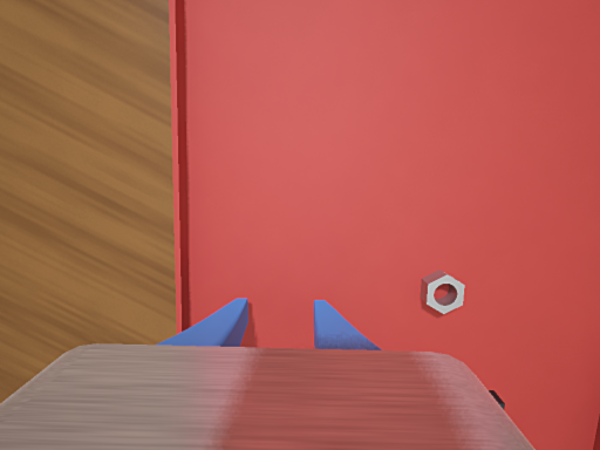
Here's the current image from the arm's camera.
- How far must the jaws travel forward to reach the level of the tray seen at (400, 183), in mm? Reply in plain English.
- Along where the gripper points, the separation between its tips and the tray seen at (400, 183) is 8 mm.
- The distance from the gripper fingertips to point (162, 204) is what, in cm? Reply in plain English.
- Point (162, 204) sits 7.6 cm from the gripper's fingertips.
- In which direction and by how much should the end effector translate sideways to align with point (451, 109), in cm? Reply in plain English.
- The left/right gap between the gripper fingers and point (451, 109) measures 7.5 cm to the right.
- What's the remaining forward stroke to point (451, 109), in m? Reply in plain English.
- Measured along the approach axis, the fingertips are short of point (451, 109) by 0.009 m.
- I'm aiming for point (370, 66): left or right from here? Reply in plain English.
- Aligning the TCP with point (370, 66) requires a shift to the right.
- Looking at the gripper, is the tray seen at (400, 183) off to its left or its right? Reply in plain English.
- The side of the gripper that the tray seen at (400, 183) is on is the right.
